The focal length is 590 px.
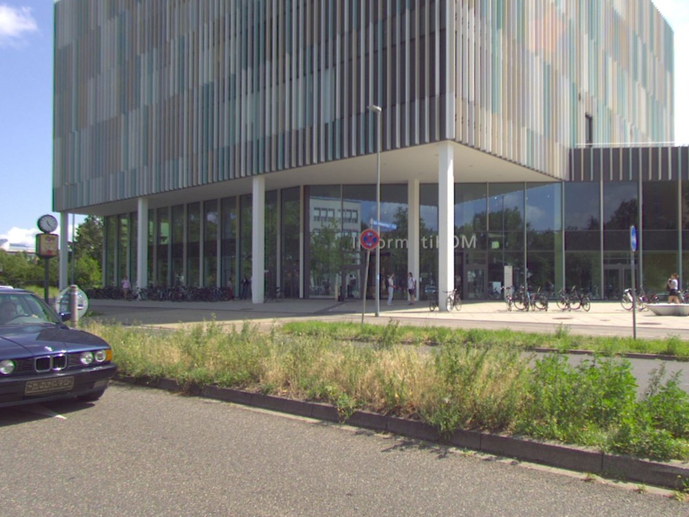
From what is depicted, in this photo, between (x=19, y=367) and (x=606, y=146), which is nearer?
(x=19, y=367)

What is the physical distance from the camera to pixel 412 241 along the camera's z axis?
38.6 metres

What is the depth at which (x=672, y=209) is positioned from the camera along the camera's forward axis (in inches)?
1479

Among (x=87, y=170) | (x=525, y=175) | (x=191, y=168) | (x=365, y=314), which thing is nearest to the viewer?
(x=365, y=314)

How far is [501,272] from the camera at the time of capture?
131ft

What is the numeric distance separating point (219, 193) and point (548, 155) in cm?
2335

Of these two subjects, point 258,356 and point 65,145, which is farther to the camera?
point 65,145

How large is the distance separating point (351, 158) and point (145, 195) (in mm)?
21553

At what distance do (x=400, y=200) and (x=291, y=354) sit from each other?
39.5 m

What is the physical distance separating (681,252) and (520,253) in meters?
10.3

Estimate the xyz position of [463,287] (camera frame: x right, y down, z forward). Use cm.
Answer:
(816, 187, 3944)

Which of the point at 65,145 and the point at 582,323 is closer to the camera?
the point at 582,323

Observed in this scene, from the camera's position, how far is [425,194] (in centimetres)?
4357

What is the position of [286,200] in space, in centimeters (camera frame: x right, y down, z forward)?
(-456, -448, 4717)

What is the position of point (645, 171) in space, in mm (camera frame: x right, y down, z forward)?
(19986, -5651, 37932)

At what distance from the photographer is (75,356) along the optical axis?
738cm

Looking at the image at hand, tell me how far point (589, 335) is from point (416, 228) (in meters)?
22.9

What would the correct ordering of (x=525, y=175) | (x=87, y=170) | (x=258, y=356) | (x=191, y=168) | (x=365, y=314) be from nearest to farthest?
(x=258, y=356) → (x=365, y=314) → (x=525, y=175) → (x=191, y=168) → (x=87, y=170)

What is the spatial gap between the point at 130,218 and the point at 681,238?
4732cm

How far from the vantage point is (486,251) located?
3927 cm

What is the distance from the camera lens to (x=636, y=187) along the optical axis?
38.1m

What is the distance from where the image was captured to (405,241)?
40.0 metres

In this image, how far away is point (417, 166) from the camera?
33870mm
